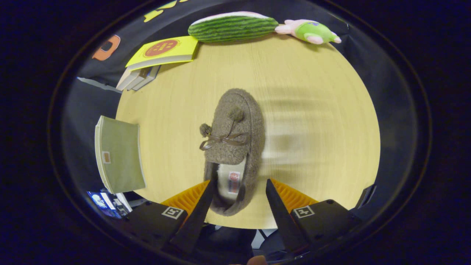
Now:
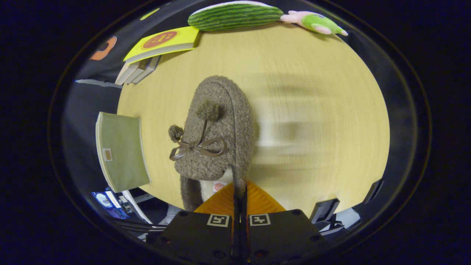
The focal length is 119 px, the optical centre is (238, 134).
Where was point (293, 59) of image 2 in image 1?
[284, 73]
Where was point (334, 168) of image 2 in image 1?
[323, 176]
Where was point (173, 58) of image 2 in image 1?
[172, 69]
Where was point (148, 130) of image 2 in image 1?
[146, 137]
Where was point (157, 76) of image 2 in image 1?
[157, 85]
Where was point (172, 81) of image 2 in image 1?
[171, 92]
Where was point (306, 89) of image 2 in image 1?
[295, 102]
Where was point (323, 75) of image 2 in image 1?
[312, 87]
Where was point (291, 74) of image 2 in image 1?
[281, 88]
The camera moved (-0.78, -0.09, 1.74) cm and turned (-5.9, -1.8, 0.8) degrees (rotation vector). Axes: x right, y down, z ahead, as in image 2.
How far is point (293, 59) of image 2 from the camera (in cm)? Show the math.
Match in image 1: (284, 73)
Lens distortion: too large to triangulate
Estimated depth ≈ 17.4 cm
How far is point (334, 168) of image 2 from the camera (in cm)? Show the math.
Match in image 1: (323, 176)
Lens distortion: too large to triangulate
Estimated depth ≈ 15.0 cm
